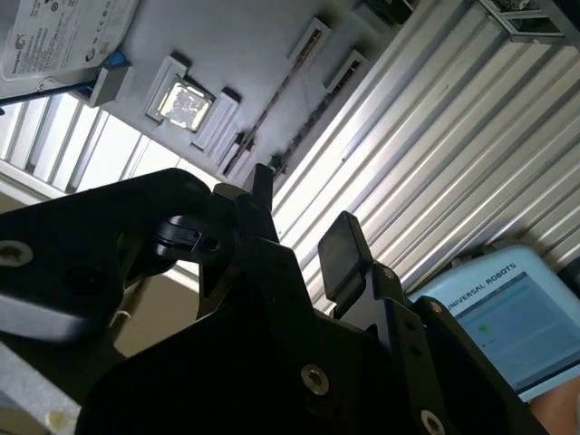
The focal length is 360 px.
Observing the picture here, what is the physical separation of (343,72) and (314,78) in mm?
28

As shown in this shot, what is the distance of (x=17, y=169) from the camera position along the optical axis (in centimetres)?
33.7

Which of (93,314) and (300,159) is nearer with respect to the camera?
(93,314)

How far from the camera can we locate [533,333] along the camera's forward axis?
15.30 inches

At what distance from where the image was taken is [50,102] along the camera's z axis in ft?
1.01

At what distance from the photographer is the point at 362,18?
0.873 ft

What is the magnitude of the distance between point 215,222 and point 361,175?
0.839 ft

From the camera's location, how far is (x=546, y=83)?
29.5 cm

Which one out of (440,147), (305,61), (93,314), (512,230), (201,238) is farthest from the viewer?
(512,230)

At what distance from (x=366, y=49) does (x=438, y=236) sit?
19.8cm

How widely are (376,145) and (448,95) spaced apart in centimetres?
7.1

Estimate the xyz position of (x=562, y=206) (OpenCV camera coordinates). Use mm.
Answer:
(269, -11, 349)

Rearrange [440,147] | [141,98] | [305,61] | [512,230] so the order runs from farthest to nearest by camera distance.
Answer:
[512,230] > [440,147] > [141,98] > [305,61]

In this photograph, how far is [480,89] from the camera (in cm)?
29.8

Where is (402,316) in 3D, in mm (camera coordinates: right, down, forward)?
(29, 26, 92)

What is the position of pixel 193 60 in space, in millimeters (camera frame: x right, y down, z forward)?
(-76, -124, 282)

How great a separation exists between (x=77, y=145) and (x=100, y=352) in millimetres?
320

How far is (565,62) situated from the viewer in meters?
0.29

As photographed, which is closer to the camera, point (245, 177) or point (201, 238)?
point (201, 238)

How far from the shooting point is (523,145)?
1.052 feet

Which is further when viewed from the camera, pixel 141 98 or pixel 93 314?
pixel 141 98

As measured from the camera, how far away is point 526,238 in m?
0.37

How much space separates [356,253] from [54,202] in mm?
92
